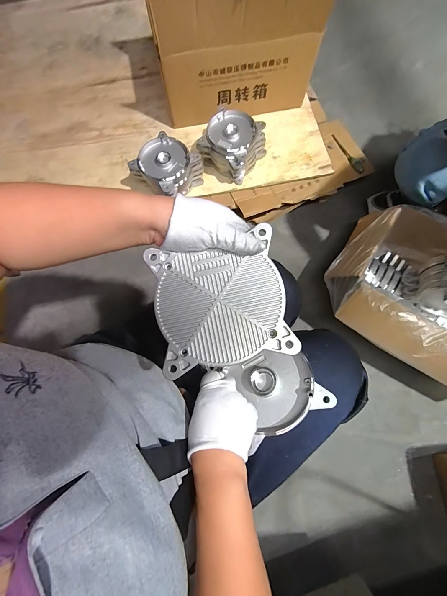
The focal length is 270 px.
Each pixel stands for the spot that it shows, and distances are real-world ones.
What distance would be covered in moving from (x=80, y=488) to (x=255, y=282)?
0.221 m

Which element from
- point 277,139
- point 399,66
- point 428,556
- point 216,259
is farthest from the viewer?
point 399,66

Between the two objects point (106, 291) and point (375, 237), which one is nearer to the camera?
point (375, 237)

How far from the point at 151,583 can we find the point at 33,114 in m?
1.190

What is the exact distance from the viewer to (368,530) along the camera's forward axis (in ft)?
2.082

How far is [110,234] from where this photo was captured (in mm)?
288

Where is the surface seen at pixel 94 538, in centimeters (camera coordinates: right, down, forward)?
(-8.1, 15.1, 16.9)

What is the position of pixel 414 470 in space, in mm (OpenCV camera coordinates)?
(475, 429, 670)

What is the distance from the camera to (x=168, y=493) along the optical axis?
0.281 meters

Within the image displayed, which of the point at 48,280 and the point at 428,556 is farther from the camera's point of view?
the point at 48,280

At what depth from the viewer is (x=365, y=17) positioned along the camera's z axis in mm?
1057

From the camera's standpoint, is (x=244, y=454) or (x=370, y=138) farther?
(x=370, y=138)

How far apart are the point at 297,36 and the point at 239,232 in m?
0.723

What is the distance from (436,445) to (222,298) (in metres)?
0.769

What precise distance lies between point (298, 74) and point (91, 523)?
1021 millimetres

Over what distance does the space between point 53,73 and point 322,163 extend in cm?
94.7

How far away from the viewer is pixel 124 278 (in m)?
0.861

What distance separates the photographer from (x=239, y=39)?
2.151ft

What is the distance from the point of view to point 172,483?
29.3 centimetres

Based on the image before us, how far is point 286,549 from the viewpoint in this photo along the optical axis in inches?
25.21

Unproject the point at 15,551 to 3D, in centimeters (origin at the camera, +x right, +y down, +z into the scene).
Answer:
(-10.8, 13.2, 14.0)

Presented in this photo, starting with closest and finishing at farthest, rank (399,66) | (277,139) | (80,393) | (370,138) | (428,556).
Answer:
1. (80,393)
2. (428,556)
3. (277,139)
4. (370,138)
5. (399,66)

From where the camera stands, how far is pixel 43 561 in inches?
6.06
